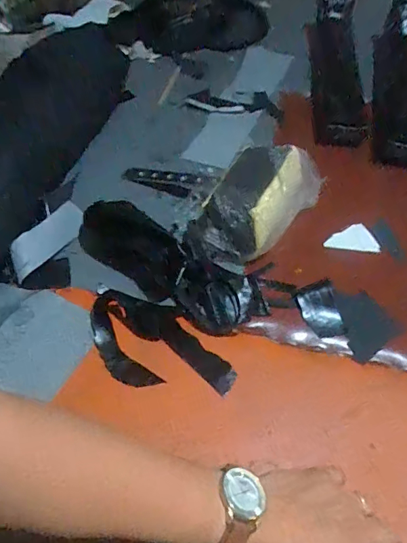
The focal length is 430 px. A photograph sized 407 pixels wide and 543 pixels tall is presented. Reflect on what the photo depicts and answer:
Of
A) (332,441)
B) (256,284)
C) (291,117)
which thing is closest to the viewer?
(332,441)

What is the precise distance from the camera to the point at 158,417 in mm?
543

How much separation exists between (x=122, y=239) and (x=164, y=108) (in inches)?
20.12

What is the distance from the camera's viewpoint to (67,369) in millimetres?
569

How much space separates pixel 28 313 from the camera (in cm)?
61.2

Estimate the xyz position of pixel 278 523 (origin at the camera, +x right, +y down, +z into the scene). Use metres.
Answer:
(0.059, 0.196, 0.338)

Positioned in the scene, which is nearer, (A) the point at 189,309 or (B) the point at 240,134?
(A) the point at 189,309

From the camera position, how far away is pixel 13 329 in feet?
1.928

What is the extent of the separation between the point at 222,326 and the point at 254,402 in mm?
120

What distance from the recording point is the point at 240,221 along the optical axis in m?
0.662

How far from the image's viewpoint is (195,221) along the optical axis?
0.739 metres

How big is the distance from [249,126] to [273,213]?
1.481 ft

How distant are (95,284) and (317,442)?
382 mm

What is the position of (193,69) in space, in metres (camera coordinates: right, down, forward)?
(-0.029, -0.557, 1.194)

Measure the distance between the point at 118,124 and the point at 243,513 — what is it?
97.7cm

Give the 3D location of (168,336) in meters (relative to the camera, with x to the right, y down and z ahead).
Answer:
(-0.050, 0.093, 0.618)

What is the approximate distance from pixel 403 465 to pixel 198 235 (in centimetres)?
41.8

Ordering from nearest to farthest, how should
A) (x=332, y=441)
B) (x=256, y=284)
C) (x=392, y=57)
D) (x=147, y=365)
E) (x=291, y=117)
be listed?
(x=332, y=441)
(x=147, y=365)
(x=256, y=284)
(x=291, y=117)
(x=392, y=57)

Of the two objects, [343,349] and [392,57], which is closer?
[343,349]

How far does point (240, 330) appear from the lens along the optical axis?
63.1cm

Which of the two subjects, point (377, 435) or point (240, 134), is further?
point (240, 134)

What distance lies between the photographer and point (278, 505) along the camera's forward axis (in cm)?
34.8

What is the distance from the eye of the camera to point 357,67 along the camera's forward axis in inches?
51.51
